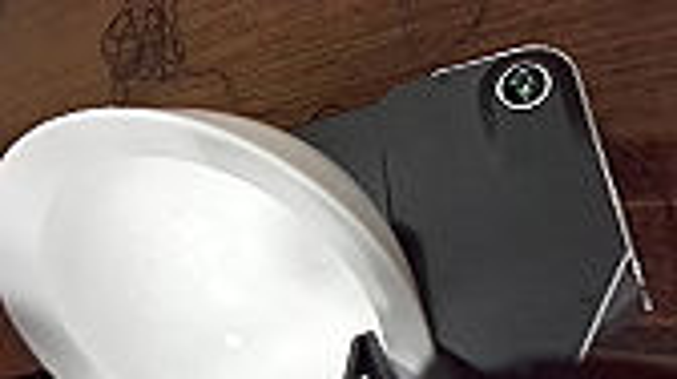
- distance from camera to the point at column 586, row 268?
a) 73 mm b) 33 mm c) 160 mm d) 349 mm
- d
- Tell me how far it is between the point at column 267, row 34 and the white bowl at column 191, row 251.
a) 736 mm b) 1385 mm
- a
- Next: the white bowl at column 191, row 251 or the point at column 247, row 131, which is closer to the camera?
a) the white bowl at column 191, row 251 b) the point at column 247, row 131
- b
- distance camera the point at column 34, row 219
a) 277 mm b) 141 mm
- b
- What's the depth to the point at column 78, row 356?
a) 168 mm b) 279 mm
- a
